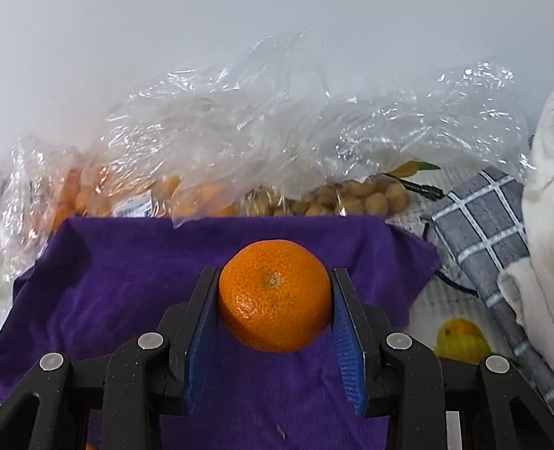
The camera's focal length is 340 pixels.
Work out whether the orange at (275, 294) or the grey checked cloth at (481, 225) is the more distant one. the grey checked cloth
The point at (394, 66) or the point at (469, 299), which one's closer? the point at (469, 299)
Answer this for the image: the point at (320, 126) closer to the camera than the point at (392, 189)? yes
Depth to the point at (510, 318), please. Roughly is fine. approx. 18 cm
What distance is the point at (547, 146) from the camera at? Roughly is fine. approx. 21 cm
